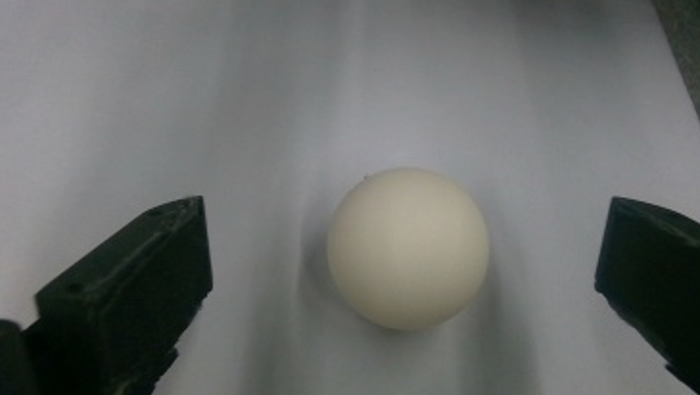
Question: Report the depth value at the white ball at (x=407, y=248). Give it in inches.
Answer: 3.6in

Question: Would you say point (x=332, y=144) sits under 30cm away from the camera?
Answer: Yes

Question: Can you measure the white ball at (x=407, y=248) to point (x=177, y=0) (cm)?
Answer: 14.3cm

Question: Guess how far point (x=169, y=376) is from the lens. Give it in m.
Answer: 0.113m

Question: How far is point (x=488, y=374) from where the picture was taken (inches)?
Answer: 4.4in

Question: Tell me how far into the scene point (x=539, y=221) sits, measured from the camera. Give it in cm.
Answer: 12.9cm

